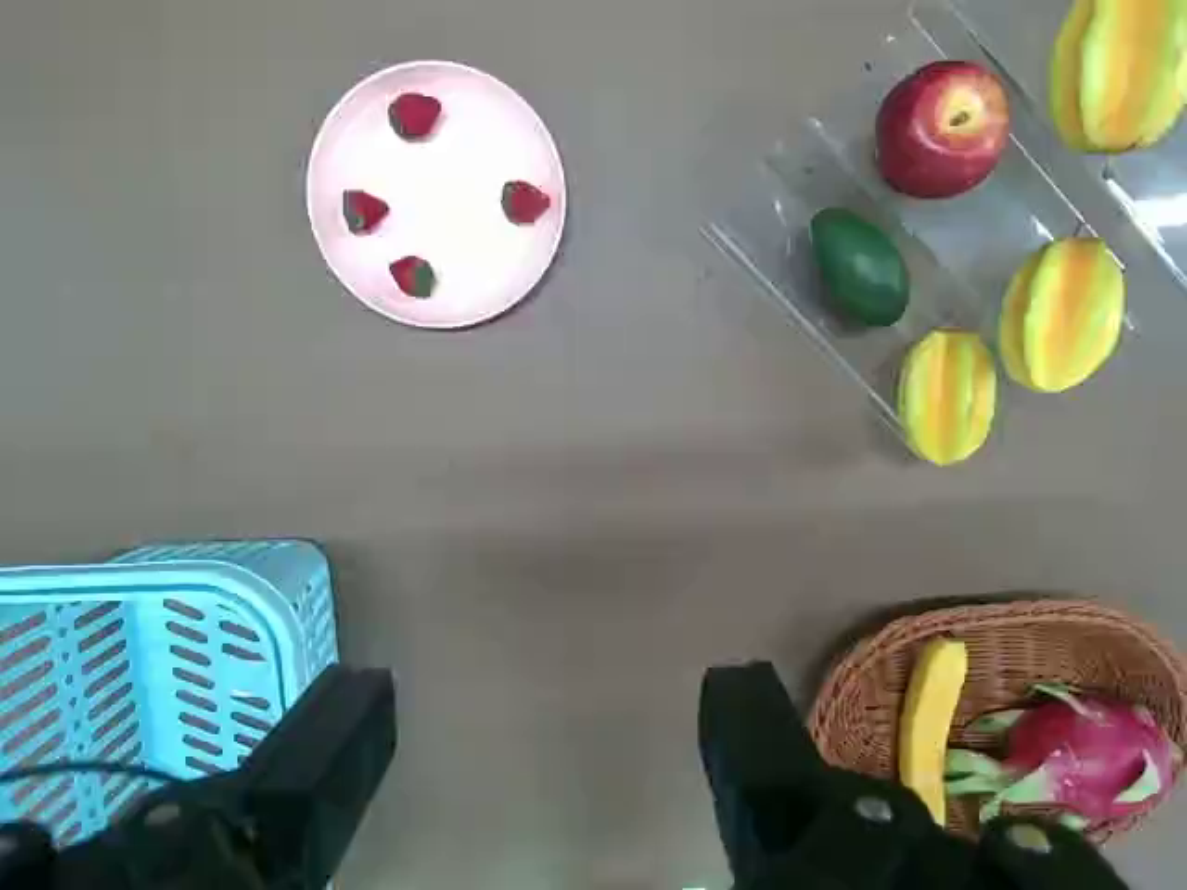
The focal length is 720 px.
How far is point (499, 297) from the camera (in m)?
0.575
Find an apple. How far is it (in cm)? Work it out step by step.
Position in the image: (946, 115)
Endpoints: (942, 62), (942, 197)
Size in pixels = 197 − 62 = 135 px
True size ≈ 7.8 cm
Depth = focal length × true size ÷ size in pixels = 720 × 7.8 ÷ 135 = 41.6 cm
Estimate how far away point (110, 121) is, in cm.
55.2
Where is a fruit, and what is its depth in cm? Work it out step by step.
Position in the image: (863, 269)
Endpoints: (845, 211), (878, 325)
Size in pixels = √((878 − 845)² + (325 − 211)²) = 119 px
True size ≈ 8.7 cm
Depth = focal length × true size ÷ size in pixels = 720 × 8.7 ÷ 119 = 52.6 cm
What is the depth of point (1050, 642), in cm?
64.9
